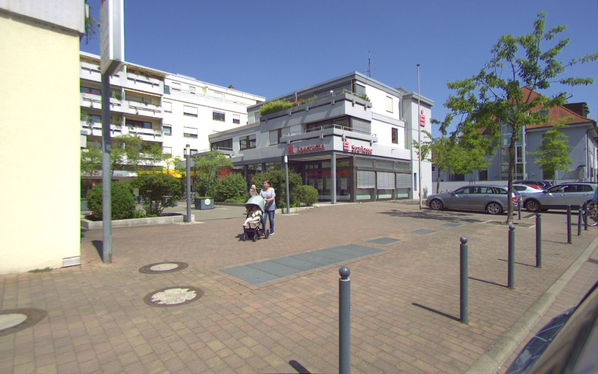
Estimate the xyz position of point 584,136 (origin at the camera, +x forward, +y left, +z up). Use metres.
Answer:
(30.24, -28.31, 4.36)

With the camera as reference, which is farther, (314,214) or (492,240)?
(314,214)

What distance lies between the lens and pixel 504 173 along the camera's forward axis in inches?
1333

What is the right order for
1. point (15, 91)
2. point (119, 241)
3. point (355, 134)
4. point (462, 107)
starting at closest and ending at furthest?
point (15, 91) < point (119, 241) < point (462, 107) < point (355, 134)

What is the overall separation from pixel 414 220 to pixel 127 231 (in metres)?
10.6

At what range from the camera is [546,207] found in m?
16.4

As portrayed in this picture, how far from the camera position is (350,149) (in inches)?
850

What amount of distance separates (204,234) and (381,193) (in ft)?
62.2

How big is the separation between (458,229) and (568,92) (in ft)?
20.6

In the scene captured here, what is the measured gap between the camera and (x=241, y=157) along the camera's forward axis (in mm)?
28166

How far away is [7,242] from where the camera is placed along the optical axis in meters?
4.71

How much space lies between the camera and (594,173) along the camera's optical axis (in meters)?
32.3

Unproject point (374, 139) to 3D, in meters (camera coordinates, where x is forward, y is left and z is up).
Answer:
(23.73, -6.08, 3.27)

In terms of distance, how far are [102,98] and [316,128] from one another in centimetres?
2049

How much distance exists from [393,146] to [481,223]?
15018mm

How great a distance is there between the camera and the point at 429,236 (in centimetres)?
876

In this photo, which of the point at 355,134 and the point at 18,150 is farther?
the point at 355,134

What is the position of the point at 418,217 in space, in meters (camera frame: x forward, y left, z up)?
(13.34, -5.32, -1.42)

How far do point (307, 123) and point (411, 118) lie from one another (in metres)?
9.94

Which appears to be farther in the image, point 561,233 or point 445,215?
point 445,215

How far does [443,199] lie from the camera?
17015mm

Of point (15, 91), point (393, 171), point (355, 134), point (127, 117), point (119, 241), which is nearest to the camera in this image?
point (15, 91)

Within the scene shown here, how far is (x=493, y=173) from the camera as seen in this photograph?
35.9m
